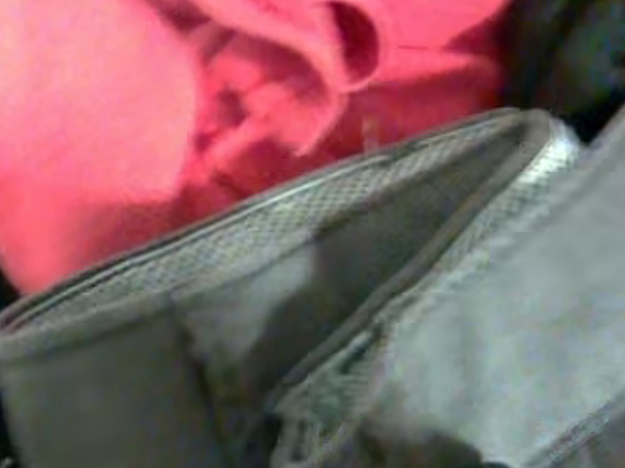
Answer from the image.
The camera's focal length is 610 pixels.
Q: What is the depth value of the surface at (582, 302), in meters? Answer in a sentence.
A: The camera sees the surface at (582, 302) at a depth of 0.105 metres.
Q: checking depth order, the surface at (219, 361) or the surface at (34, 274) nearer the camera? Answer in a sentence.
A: In the depth comparison of the surface at (219, 361) and the surface at (34, 274), the closer one is the surface at (219, 361).
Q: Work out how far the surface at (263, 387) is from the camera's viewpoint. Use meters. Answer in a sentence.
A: The camera is separated from the surface at (263, 387) by 0.080 metres.
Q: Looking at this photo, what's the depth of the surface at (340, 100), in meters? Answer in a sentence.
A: The surface at (340, 100) appears at a camera distance of 0.111 metres.
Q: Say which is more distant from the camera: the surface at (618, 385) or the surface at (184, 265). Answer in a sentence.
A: Ranking the surface at (618, 385) and the surface at (184, 265) by depth, the farther comes out as the surface at (618, 385).
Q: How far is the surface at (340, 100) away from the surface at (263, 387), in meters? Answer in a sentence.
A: The real-world distance between the surface at (340, 100) and the surface at (263, 387) is approximately 0.055 metres.
